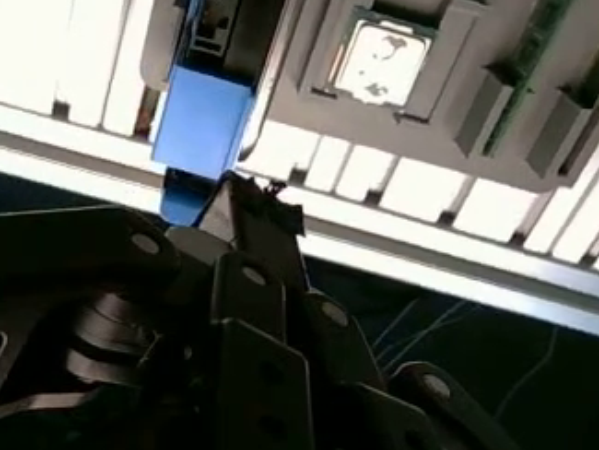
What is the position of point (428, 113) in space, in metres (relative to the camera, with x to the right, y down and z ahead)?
(0.055, -0.048, 0.339)

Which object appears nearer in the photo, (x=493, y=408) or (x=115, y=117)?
(x=115, y=117)

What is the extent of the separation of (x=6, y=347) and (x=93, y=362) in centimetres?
1.6

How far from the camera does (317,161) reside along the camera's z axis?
0.363 metres

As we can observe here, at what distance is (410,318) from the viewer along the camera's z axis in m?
1.443

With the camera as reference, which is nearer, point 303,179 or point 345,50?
point 345,50

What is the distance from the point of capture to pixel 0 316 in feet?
0.292

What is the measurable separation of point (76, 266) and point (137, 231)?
0.060 feet

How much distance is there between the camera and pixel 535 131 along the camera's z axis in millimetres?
354

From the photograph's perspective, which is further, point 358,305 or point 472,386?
point 472,386

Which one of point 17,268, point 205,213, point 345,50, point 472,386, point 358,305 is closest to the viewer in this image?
point 17,268

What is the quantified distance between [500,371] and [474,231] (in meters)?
1.219

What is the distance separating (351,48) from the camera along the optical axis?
31.9 cm

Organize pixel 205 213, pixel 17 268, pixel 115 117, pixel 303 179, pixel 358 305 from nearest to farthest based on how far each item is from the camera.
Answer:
pixel 17 268 < pixel 205 213 < pixel 115 117 < pixel 303 179 < pixel 358 305

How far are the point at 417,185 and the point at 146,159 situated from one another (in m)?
0.133

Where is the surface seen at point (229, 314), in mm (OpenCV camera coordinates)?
(-11, 13, 109)

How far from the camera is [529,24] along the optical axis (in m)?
0.329

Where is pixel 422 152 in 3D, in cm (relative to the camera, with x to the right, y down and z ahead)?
(5.6, -3.3, 35.6)

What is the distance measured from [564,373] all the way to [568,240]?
49.33 inches

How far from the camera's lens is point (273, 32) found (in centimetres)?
17.8

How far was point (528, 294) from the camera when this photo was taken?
0.408 metres

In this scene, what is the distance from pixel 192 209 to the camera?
188 millimetres

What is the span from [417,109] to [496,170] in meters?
0.055
